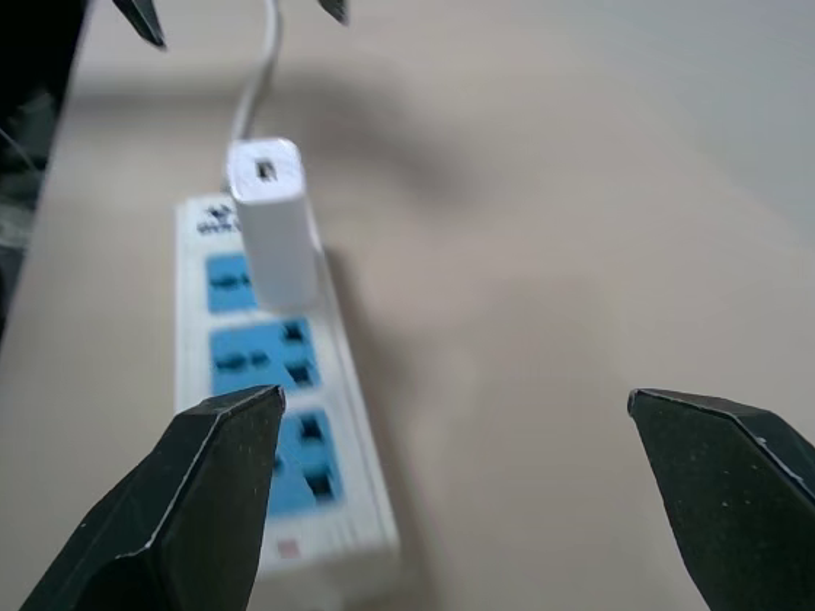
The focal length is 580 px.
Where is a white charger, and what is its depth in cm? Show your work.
Location: (264, 168)
Endpoints: (259, 140), (290, 308)
Apparent size = √((290 − 259)² + (308 − 140)²) = 171 px
Physical size ≈ 5.5 cm
Depth = focal length × physical size / apparent size = 580 × 5.5 / 171 = 18.7 cm
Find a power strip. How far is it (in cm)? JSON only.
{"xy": [328, 556], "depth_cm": 14.1}
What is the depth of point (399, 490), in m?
0.18
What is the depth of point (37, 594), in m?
0.06
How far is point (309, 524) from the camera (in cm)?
14.6
